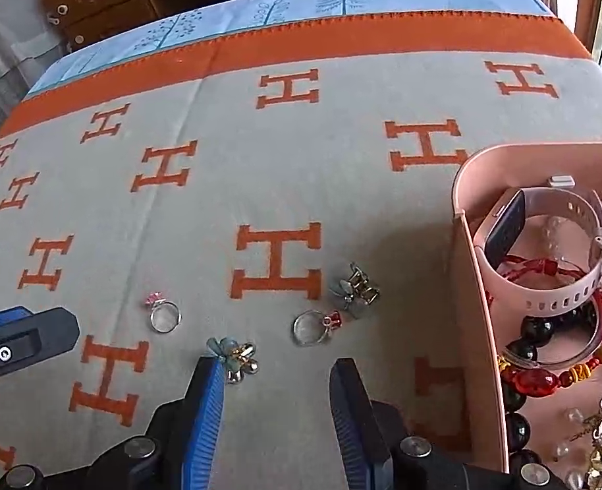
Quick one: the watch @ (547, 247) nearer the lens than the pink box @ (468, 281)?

No

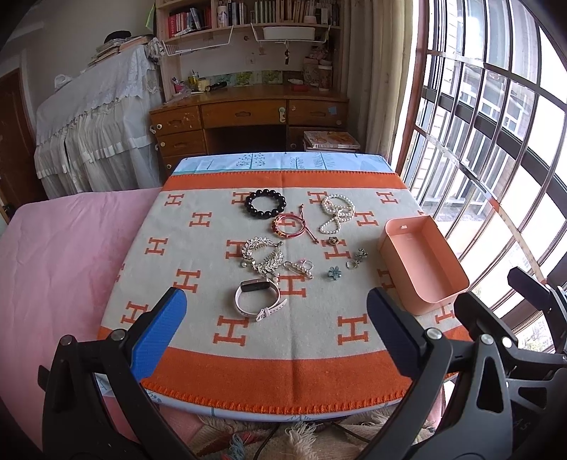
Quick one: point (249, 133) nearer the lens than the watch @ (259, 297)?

No

